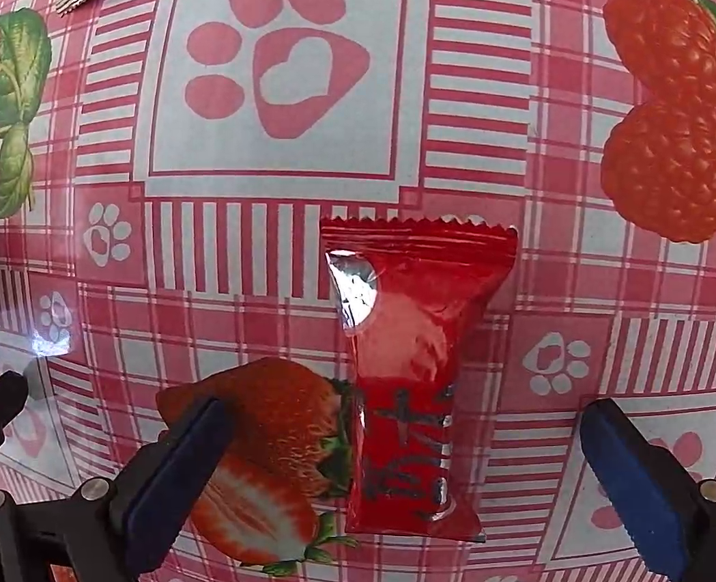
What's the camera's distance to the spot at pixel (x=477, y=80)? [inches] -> Close to 4in.
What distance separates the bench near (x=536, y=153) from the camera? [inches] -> About 4in from the camera.
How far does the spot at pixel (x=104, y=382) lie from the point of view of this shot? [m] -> It's roughly 0.15m from the lens.
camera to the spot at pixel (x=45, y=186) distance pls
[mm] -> 130mm or so.
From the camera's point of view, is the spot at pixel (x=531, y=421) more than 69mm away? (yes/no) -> Yes
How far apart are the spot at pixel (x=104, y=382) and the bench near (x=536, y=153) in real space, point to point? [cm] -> 18cm or so.
